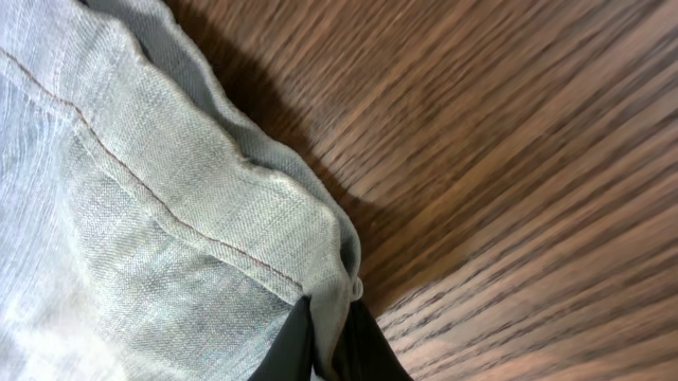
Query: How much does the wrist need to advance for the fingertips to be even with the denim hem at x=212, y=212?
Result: 0.6 cm
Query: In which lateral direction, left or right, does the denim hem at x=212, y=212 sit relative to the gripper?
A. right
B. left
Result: B
